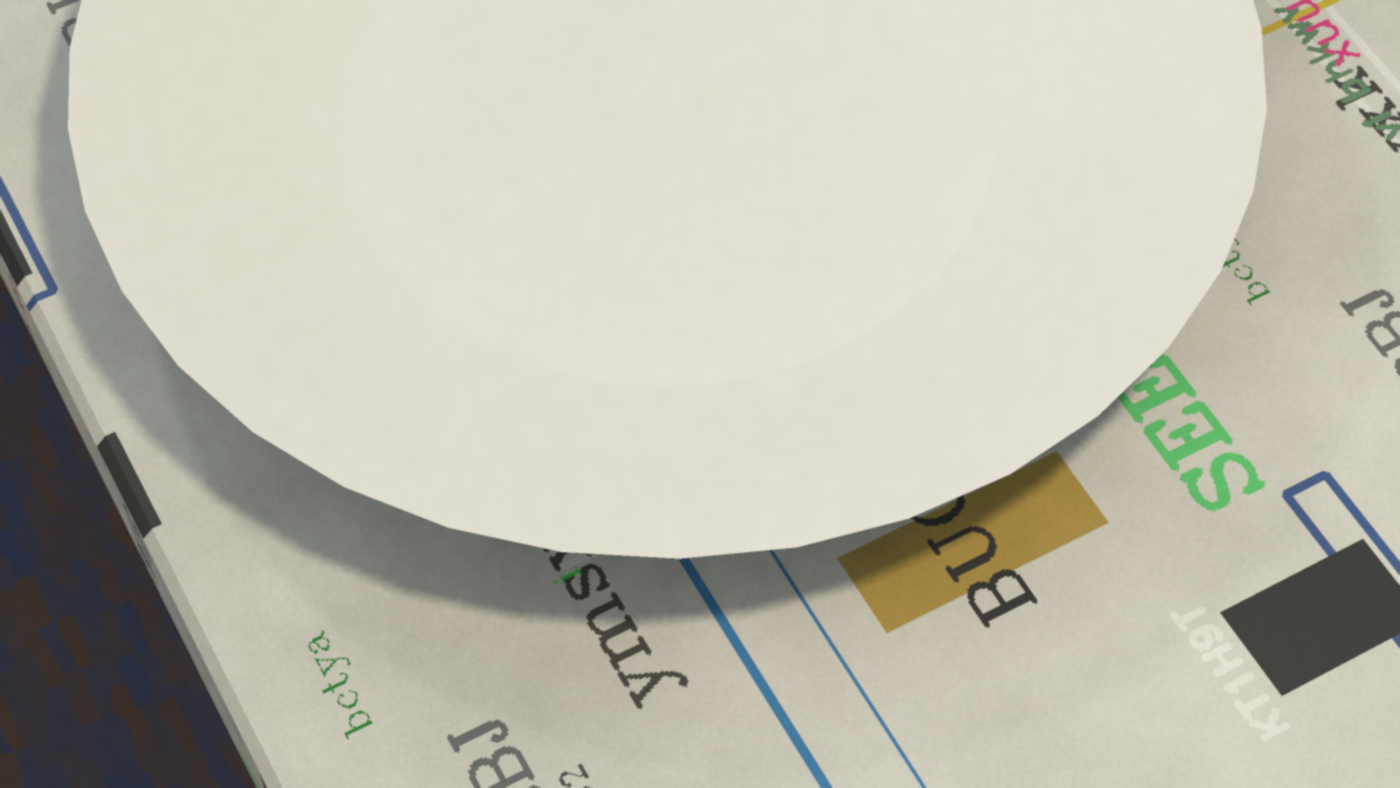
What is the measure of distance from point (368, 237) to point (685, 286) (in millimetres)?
59

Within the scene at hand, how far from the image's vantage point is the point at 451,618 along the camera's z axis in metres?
0.443

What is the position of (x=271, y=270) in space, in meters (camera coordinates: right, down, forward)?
(-0.076, -0.022, 0.467)

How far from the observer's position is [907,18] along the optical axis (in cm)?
51.0

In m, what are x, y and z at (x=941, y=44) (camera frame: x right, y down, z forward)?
(0.046, -0.067, 0.506)

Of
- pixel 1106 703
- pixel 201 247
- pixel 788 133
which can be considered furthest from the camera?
pixel 788 133

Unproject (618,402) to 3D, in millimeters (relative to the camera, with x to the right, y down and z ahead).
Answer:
(-14, 1, 460)

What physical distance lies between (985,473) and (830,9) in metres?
0.121

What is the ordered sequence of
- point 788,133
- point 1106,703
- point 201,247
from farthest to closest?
point 788,133
point 201,247
point 1106,703

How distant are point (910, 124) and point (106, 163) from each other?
147mm

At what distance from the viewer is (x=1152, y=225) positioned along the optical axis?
18.30 inches

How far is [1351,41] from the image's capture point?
1.680ft

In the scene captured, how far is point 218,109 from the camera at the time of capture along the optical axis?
0.486 m

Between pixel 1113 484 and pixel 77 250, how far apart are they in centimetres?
19.2

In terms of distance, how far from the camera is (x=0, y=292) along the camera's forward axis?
1600 mm

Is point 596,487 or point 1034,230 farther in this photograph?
point 1034,230

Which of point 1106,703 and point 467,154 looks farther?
point 467,154

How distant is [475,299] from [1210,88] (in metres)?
0.138

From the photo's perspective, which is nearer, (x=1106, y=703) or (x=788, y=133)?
(x=1106, y=703)

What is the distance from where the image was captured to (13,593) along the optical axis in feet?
4.884

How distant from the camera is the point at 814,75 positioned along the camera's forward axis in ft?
1.646

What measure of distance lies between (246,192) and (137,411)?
45 millimetres

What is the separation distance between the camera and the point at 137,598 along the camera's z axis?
4.879 ft
